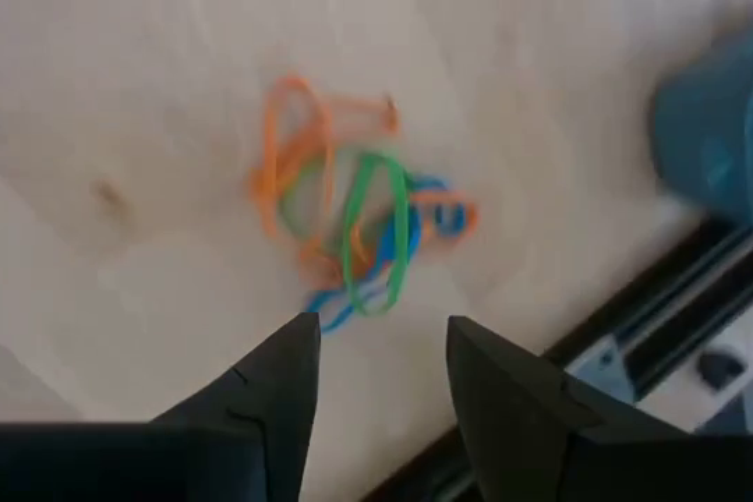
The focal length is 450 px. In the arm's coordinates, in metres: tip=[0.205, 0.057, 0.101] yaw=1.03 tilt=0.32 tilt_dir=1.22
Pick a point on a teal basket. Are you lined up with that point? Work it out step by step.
Teal basket: at (723, 102)
Where the gripper would land: (294, 224)
Error right in the image ≈ 0.214 m
Error up in the image ≈ 0.057 m
Image right, in the arm's axes = (cos(yaw), sin(yaw)) = (cos(1.03), sin(1.03)) = (0.515, 0.857)
Image up, in the arm's axes = (-sin(yaw), cos(yaw)) = (-0.857, 0.515)
Move = error right * image right + error up * image up = 0.214 * (0.515, 0.857) + 0.057 * (-0.857, 0.515) = (0.061, 0.213) m
Goal = tip + move = (0.205, 0.057) + (0.061, 0.213) = (0.266, 0.270) m
Distance to move = sqrt(0.061^2 + 0.213^2) = 0.222 m
Lined up (within 0.02 m)? 0.222 >= 0.02, so no
